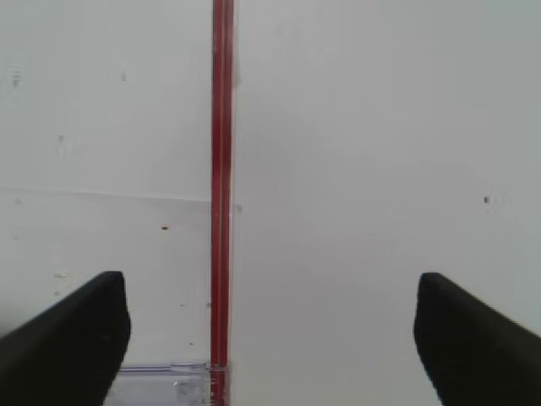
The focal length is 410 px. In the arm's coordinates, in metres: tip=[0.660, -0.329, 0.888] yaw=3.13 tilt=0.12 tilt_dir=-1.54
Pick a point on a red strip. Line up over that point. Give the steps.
Red strip: at (222, 69)
Spot straight below the gripper: (271, 194)
Gap right in the picture ~ -0.026 m
Gap up in the picture ~ 0.067 m
Picture right, in the arm's axes = (cos(yaw), sin(yaw)) = (cos(3.13), sin(3.13)) = (-1.000, 0.012)
Picture up, in the arm's axes = (-sin(yaw), cos(yaw)) = (-0.012, -1.000)
Move = gap right * picture right + gap up * picture up = -0.026 * (-1.000, 0.012) + 0.067 * (-0.012, -1.000) = (0.025, -0.067) m
Goal = tip + move = (0.660, -0.329) + (0.025, -0.067) = (0.685, -0.396) m
Distance to move = sqrt(0.025**2 + (-0.067)**2) = 0.072 m
Lined up before moving (within 0.02 m)? 0.072 >= 0.02, so no
